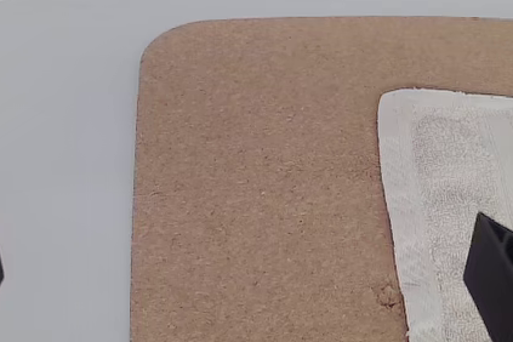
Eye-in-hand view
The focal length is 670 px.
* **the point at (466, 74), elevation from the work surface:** 0 mm
